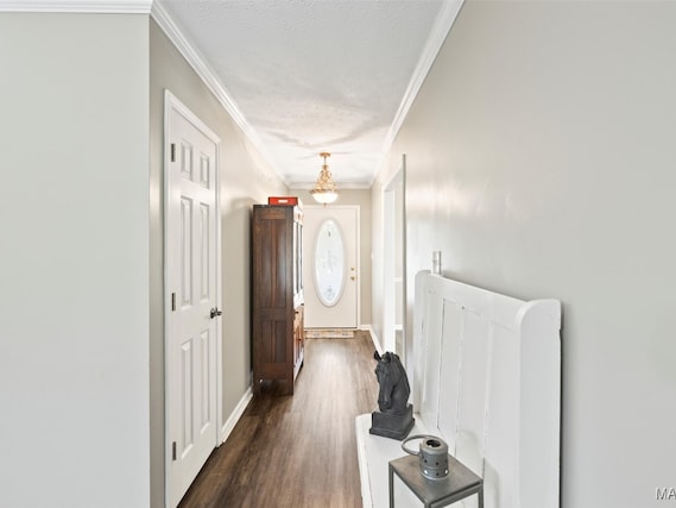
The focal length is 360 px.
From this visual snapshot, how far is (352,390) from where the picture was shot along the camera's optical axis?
366 cm

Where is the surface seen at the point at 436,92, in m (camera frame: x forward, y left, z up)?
(2.02, -0.56, 0.91)

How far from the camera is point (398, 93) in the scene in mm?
2728

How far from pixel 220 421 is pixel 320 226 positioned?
4106 mm

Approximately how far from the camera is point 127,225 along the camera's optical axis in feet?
5.77

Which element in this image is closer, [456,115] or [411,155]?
[456,115]

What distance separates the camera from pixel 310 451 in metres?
2.56

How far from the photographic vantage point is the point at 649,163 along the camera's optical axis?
0.61 meters

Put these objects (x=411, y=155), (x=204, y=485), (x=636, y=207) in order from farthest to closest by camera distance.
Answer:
(x=411, y=155), (x=204, y=485), (x=636, y=207)

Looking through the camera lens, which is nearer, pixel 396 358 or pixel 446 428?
pixel 446 428

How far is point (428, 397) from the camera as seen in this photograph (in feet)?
5.52

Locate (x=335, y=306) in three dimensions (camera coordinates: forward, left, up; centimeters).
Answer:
(633, 3, -92)

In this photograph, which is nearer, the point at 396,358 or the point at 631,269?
the point at 631,269

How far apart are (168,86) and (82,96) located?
1.27 feet

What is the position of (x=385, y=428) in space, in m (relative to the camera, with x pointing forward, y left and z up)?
(1.65, -0.22, -0.80)

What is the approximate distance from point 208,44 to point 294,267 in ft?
6.85

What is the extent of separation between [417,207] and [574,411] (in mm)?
1860

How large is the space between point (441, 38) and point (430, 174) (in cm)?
71

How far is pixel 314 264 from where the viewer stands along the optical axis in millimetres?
6380

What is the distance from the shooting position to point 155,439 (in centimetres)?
179

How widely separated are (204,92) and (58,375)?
1823mm

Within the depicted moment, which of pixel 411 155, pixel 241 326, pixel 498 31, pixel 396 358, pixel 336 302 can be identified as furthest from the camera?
pixel 336 302

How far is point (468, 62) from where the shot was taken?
1.50 meters
